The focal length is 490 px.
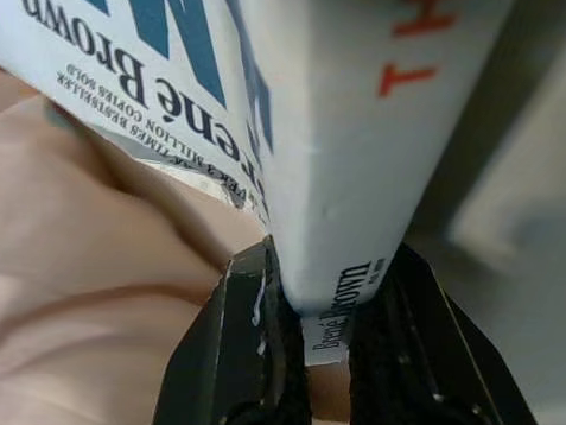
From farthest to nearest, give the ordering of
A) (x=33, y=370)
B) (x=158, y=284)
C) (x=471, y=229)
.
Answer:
(x=158, y=284) → (x=33, y=370) → (x=471, y=229)

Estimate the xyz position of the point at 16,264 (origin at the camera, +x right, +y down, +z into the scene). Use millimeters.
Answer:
(-84, 16, 150)

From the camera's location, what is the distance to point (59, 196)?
0.178 metres

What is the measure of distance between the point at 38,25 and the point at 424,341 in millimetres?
130

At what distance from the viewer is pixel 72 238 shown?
0.164 m

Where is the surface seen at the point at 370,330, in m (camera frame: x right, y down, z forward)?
(0.013, 0.017, 0.071)

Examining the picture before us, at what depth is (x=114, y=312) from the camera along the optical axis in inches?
5.89

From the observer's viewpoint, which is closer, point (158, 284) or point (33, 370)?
point (33, 370)

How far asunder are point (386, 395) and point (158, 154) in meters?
0.100

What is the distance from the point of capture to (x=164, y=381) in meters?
0.065

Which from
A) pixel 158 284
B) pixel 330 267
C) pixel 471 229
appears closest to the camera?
pixel 330 267

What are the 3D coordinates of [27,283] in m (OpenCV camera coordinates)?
(-0.078, 0.022, 0.145)

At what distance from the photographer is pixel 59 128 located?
0.211 m

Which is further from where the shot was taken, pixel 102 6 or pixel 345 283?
pixel 102 6

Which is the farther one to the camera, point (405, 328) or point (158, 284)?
point (158, 284)

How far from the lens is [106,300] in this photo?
151 mm

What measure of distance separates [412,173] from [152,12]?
7.8 centimetres

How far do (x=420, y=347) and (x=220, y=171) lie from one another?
7.6 centimetres

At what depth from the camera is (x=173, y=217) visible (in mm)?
198

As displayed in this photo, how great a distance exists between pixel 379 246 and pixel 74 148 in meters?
0.177

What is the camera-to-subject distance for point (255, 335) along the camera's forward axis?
67 mm

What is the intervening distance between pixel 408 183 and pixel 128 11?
0.279 ft

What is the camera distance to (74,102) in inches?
5.83
